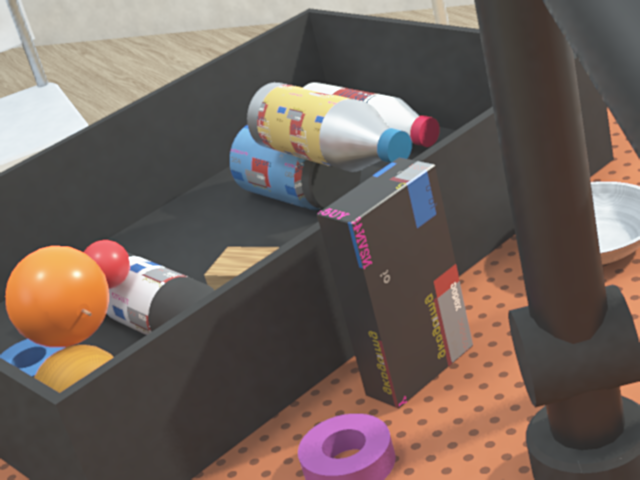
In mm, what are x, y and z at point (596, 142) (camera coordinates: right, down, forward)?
(258, -91, 1142)

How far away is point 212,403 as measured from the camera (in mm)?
893

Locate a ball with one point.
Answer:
[110, 261]

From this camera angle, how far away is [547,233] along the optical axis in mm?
693

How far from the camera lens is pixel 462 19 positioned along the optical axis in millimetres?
4017

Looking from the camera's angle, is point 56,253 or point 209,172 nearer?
point 56,253

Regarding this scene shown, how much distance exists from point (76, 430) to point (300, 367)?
7.79 inches

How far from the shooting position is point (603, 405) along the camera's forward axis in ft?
2.483

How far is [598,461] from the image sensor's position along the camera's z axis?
760mm

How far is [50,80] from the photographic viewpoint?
4.481 metres

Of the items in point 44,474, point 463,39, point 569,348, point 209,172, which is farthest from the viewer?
point 209,172

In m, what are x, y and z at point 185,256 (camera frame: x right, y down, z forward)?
(-0.132, 0.016, 1.196)

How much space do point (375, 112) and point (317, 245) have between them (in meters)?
0.201

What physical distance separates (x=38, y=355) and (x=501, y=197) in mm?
430

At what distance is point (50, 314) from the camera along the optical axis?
0.920 meters

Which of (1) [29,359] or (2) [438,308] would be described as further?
(1) [29,359]

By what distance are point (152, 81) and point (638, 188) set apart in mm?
3310

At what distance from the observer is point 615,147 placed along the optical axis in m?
1.190
